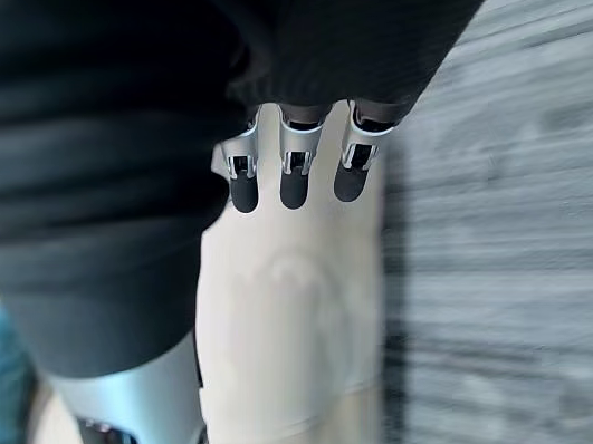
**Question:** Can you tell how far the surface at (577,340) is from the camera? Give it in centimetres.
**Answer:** I'd say 45.9 centimetres.

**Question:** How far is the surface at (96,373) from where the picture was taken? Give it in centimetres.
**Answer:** The camera is 5.7 centimetres from the surface at (96,373).

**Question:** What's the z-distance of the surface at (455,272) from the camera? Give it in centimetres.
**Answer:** It's roughly 52.5 centimetres from the lens.

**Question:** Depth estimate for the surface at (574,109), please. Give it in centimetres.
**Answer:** The depth is 48.5 centimetres.

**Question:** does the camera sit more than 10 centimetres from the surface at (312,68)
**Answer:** no

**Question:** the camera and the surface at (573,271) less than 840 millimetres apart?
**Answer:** yes

